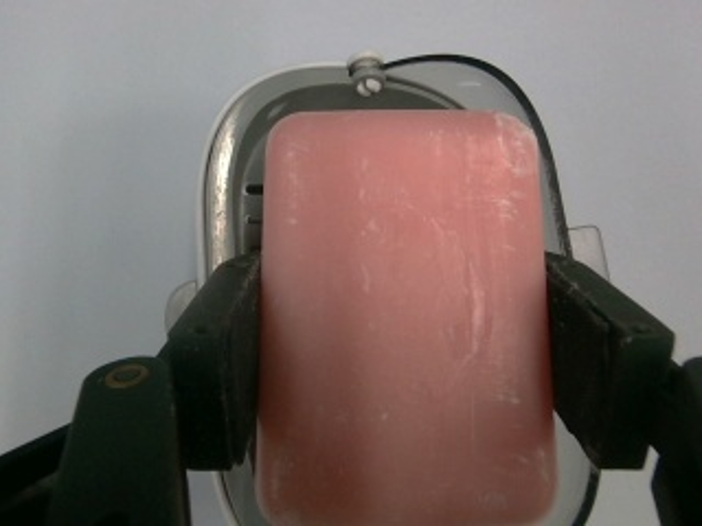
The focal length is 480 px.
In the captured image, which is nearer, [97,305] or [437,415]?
[437,415]

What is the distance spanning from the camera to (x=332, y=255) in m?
0.08

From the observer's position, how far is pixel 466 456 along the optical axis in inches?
3.08

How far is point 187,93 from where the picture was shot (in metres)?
0.17

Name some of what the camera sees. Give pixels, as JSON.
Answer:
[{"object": "oval soap dish", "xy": [227, 185]}]

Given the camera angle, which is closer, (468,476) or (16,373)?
(468,476)

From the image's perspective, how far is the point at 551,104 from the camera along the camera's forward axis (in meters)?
0.18

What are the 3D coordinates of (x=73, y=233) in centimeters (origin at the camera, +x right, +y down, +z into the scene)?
(-9.2, -1.0, 16.0)

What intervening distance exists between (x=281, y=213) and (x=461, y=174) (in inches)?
1.27

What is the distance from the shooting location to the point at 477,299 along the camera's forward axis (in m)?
0.08

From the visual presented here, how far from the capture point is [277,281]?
0.275 feet

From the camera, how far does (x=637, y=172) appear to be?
18.0cm

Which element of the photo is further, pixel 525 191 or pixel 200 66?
pixel 200 66

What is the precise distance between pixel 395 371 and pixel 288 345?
0.74 inches

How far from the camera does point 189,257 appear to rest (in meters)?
0.16

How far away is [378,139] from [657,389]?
0.192 ft

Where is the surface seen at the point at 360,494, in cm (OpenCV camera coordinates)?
(0.2, 3.8, 7.8)

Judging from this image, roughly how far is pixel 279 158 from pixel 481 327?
1.81 inches
